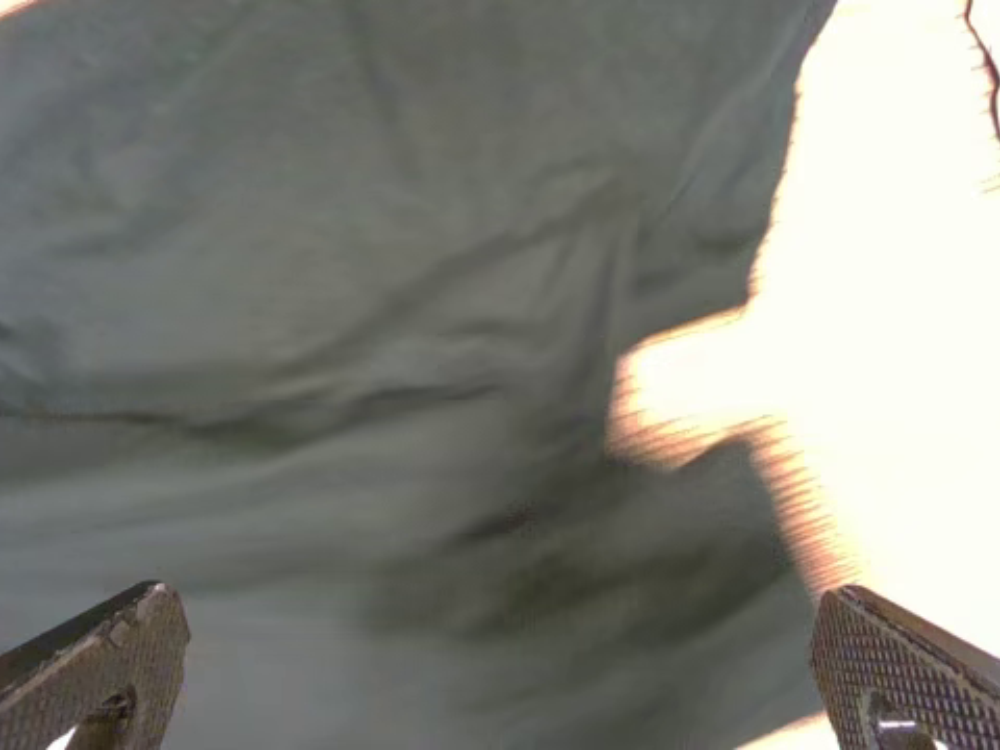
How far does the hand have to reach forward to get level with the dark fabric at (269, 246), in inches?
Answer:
9.3 in.
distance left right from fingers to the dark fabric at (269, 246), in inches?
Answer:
Left: 4.2 in.
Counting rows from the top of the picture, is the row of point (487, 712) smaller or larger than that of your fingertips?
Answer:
Larger.
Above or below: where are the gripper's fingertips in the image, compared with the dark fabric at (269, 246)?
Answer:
Below.
